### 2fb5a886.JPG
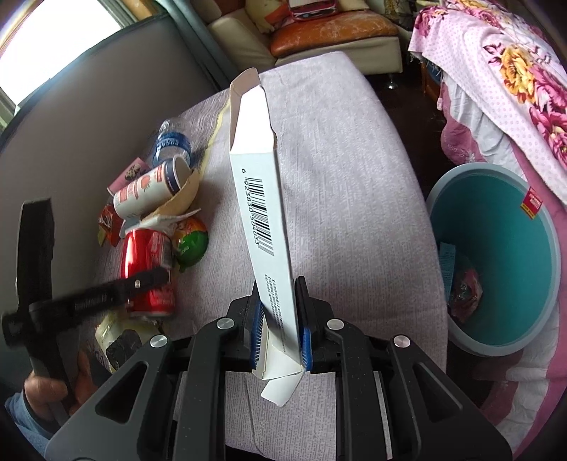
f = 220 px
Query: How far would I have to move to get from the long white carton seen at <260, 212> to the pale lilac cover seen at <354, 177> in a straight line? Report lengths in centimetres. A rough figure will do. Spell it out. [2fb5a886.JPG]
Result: fifteen centimetres
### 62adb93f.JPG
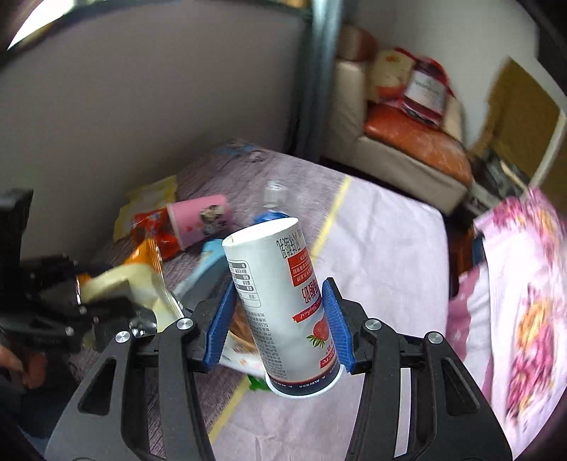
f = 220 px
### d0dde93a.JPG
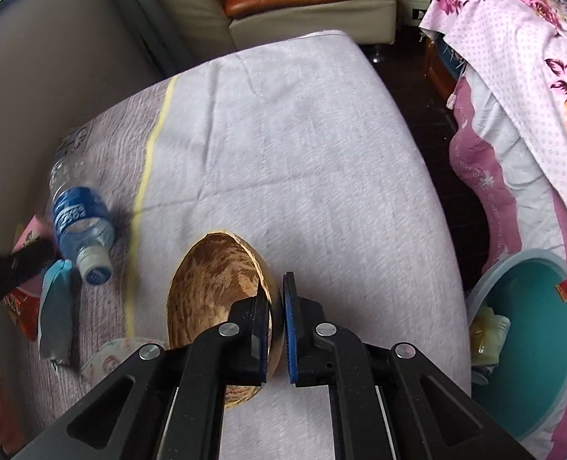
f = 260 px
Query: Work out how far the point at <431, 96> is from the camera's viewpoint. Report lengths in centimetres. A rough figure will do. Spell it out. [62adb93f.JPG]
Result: eighty-four centimetres
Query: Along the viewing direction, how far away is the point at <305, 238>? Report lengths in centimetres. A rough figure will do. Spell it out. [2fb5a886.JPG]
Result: eighteen centimetres
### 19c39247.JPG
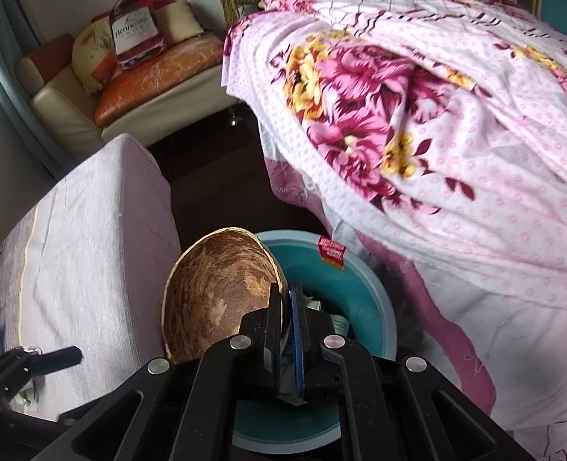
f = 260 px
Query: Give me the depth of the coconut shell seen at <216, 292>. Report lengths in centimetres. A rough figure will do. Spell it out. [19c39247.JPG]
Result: sixteen centimetres
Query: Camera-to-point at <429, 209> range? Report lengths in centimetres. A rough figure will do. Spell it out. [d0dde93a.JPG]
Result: sixteen centimetres
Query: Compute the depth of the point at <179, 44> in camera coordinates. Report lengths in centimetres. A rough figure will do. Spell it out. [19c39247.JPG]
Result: ninety-nine centimetres
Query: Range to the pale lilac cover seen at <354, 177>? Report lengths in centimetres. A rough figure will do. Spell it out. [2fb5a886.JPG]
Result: nineteen centimetres
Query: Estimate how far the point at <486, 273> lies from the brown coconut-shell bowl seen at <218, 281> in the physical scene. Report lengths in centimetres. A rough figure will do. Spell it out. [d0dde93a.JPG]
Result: twenty-four centimetres
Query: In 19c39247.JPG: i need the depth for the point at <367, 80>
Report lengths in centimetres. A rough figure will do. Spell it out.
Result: twenty-two centimetres
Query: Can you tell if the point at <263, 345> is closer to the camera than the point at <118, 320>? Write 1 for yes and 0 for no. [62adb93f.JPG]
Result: 1
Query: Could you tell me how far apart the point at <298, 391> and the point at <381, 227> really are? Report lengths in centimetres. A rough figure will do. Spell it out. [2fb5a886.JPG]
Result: fourteen centimetres
